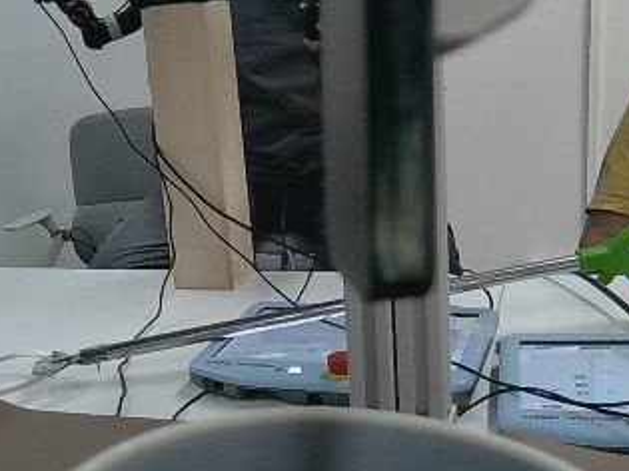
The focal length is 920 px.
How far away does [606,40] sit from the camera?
7.677 feet

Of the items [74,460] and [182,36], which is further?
[182,36]

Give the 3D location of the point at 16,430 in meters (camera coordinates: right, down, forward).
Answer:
(-0.223, 0.146, 0.674)

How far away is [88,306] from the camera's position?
50.00 inches

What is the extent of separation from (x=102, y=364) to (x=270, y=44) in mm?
732

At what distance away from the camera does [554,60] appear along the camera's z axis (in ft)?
7.81

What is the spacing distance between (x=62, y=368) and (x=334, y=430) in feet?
3.03

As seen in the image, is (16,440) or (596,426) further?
(596,426)

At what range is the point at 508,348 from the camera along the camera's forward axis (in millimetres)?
956

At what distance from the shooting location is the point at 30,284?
1.40 m

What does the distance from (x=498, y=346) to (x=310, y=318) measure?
0.21 m

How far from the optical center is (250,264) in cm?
135.1

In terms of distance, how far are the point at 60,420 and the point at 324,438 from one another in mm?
580

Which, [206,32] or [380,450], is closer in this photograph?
[380,450]

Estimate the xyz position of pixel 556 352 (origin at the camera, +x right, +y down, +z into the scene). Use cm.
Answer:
(24.1, 11.8, 94.2)

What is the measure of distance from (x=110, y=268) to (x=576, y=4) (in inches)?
55.56

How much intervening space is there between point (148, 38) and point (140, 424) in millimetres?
703

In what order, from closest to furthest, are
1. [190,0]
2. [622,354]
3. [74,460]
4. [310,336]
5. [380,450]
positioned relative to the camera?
1. [380,450]
2. [74,460]
3. [622,354]
4. [310,336]
5. [190,0]

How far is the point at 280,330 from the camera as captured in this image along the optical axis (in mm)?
1042

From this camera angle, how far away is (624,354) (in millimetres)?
926

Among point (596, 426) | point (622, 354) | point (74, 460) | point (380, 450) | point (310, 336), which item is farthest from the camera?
point (310, 336)

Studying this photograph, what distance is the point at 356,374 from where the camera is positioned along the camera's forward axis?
589 mm

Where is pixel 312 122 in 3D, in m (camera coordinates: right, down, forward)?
(-0.004, -0.191, 1.581)
